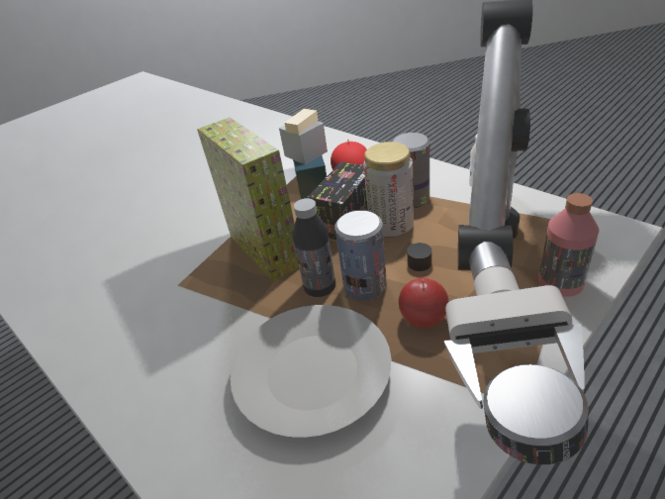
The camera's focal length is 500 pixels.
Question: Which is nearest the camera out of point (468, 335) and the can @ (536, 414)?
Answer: the can @ (536, 414)

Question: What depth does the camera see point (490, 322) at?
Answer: 20.1 inches

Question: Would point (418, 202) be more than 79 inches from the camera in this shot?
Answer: no

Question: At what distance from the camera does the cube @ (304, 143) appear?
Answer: 36.4 inches

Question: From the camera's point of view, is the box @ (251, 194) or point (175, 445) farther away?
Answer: the box @ (251, 194)

